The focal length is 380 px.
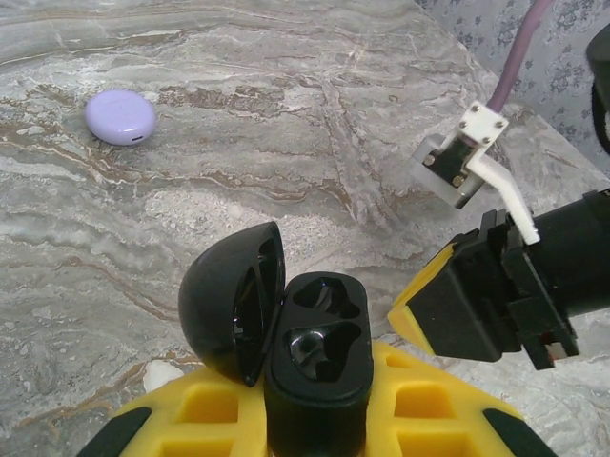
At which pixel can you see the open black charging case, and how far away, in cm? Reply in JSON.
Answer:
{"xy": [319, 351], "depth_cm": 7.8}

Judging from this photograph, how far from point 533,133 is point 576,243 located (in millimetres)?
385

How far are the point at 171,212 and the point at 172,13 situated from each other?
257mm

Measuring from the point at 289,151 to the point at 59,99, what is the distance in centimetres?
18.9

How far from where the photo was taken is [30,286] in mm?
217

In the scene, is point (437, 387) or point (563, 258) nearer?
point (437, 387)

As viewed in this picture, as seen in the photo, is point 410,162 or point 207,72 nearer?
point 410,162

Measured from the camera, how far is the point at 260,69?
0.39 m

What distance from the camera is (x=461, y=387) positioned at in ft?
0.22

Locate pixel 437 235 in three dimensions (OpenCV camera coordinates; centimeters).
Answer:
(11.7, 0.6, 34.2)

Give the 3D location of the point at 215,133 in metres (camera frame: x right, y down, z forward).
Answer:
(-0.082, -0.083, 0.325)

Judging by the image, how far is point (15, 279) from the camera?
0.22 m

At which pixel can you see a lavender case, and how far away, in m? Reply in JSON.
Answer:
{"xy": [120, 116], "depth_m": 0.279}

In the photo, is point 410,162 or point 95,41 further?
point 95,41

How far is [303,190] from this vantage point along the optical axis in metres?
0.32

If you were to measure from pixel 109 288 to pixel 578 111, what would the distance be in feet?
2.18

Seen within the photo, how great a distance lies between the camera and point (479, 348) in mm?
206

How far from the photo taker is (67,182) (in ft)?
0.85

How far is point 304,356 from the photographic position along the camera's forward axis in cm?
7.6
